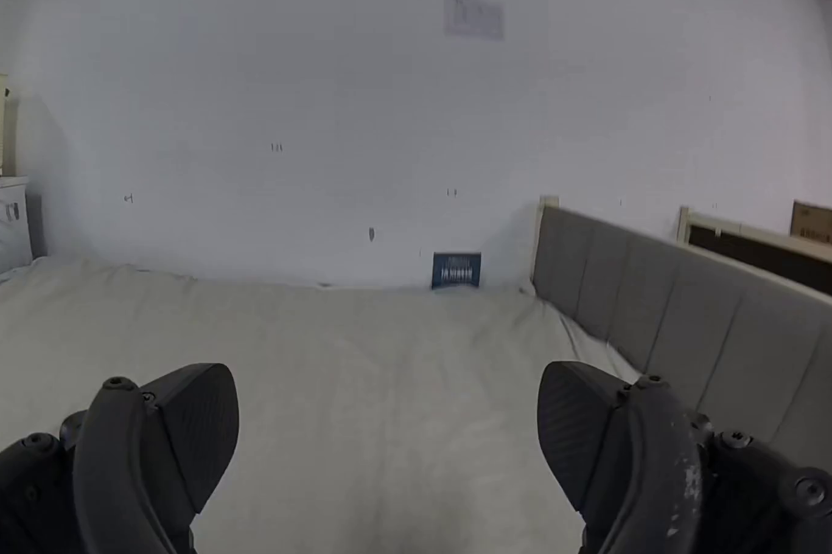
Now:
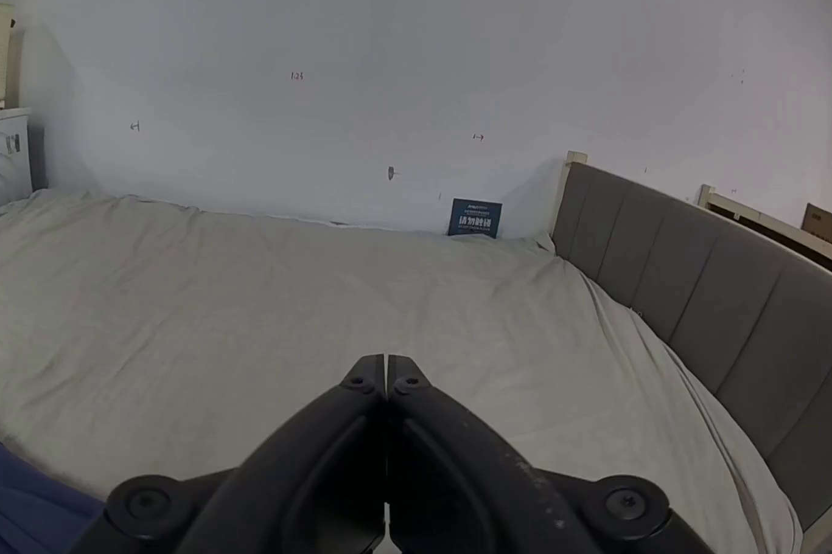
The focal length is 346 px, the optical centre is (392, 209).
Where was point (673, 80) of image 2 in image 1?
[639, 110]
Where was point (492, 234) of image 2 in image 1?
[474, 283]
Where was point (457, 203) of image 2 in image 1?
[438, 257]
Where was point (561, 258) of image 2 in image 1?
[541, 300]
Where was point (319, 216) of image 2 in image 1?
[307, 278]
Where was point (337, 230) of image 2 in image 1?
[324, 292]
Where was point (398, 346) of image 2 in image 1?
[379, 401]
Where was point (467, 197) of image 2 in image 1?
[447, 251]
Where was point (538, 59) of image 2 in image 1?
[503, 111]
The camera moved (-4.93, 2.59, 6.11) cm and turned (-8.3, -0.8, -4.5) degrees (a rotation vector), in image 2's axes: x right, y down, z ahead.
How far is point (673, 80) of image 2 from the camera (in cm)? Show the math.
In image 1: (639, 110)
Lens distortion: too large to triangulate
Estimated depth: about 104.2 cm
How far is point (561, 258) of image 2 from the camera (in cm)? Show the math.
In image 1: (541, 300)
Lens distortion: too large to triangulate
Estimated depth: about 96.6 cm
